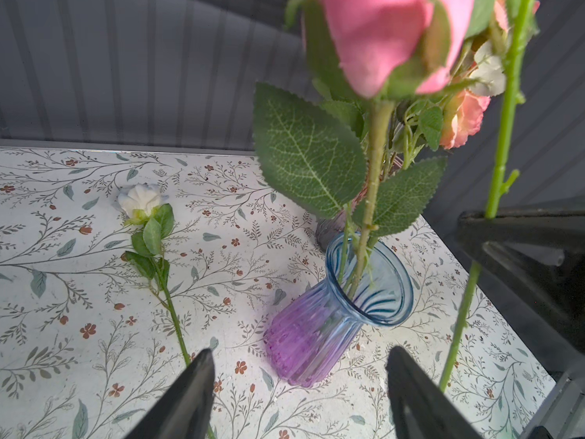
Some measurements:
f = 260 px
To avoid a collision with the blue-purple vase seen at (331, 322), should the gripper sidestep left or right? left
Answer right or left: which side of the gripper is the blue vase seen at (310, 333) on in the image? right
